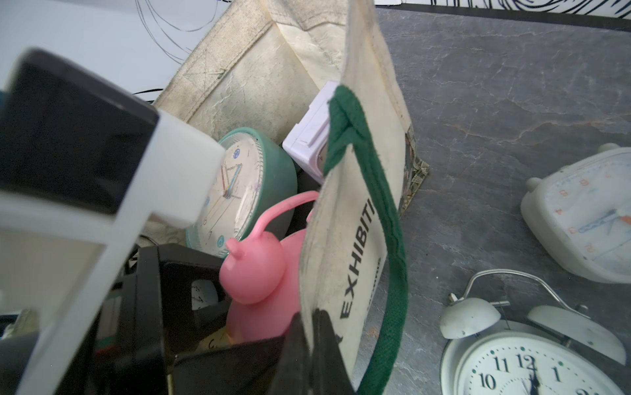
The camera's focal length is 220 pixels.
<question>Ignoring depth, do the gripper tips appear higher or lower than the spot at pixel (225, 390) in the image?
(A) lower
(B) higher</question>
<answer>B</answer>
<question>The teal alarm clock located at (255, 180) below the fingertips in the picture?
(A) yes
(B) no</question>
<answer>B</answer>
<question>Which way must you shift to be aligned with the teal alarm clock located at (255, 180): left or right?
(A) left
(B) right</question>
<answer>A</answer>
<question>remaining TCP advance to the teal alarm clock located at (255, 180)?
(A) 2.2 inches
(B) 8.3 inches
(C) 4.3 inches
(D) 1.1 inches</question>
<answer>C</answer>
